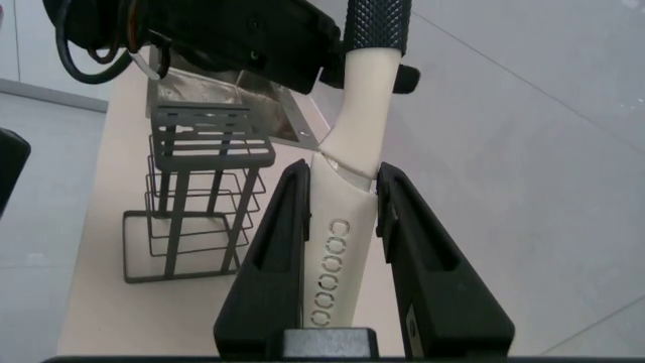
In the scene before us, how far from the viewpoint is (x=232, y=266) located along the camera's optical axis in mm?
449

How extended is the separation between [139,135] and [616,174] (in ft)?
2.31

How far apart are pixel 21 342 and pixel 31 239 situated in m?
0.36

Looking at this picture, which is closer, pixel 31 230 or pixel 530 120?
pixel 530 120

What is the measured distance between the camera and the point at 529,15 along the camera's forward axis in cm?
49.6

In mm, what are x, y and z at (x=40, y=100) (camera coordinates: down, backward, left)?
(-372, -1543, 1309)

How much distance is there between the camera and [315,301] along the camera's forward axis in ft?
0.42

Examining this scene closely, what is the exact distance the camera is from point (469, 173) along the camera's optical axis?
557mm

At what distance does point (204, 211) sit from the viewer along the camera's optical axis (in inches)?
20.35

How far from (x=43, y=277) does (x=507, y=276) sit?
4.235ft

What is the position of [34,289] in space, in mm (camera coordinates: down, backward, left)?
(339, -1008, 874)

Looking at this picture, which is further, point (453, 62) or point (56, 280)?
point (56, 280)

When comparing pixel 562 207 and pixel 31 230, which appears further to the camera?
pixel 31 230

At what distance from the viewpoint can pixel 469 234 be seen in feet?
1.78

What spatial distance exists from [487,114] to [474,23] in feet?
0.58

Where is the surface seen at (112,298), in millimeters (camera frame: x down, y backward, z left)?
(132, -362, 229)

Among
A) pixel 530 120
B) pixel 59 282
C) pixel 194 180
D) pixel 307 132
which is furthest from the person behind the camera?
pixel 59 282

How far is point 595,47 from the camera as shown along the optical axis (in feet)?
1.36

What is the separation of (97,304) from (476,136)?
1.901 ft

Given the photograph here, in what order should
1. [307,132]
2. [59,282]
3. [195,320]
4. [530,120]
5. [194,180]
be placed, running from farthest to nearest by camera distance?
[59,282]
[307,132]
[194,180]
[530,120]
[195,320]

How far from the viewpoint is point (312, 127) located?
0.85m

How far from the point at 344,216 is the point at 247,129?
10.88 inches

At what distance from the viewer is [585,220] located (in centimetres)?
40.0
